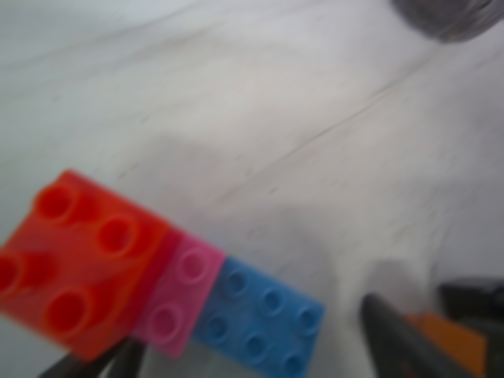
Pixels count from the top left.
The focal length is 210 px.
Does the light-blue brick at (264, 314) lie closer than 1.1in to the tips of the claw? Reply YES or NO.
YES

